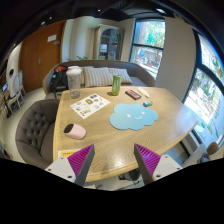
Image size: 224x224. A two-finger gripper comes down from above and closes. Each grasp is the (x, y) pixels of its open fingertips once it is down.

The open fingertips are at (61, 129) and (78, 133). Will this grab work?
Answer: No

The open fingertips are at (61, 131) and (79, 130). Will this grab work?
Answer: No

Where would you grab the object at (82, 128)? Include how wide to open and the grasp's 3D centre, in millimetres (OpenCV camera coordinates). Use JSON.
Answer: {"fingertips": [[77, 142], [83, 126]], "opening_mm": 85, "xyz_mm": [-136, 96, 355]}

